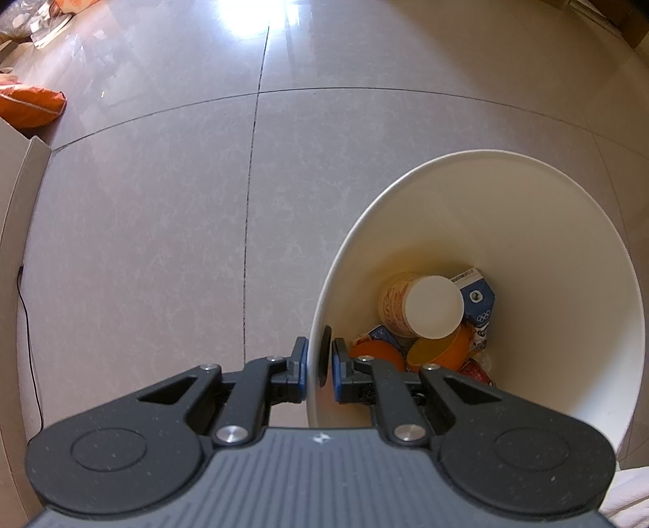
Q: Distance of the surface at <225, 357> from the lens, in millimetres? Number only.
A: 367
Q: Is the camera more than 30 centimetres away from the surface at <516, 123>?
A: Yes.
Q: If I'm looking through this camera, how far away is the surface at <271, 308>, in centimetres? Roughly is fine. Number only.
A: 38
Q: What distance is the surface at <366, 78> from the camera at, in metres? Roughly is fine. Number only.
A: 0.45
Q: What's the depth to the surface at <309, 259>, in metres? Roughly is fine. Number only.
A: 0.39
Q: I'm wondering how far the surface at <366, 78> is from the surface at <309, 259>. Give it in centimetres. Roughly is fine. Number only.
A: 34
